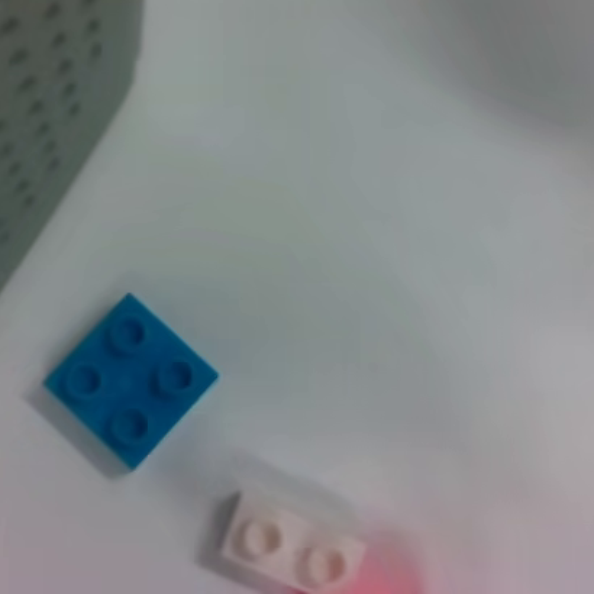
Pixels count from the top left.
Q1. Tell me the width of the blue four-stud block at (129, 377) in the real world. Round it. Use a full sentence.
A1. The true width of the blue four-stud block at (129, 377) is 3 cm.

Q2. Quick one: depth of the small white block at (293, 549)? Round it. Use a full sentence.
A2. The depth of the small white block at (293, 549) is 21 cm.

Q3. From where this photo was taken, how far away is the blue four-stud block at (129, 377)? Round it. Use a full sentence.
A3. The range from the camera to the blue four-stud block at (129, 377) is 22 cm.

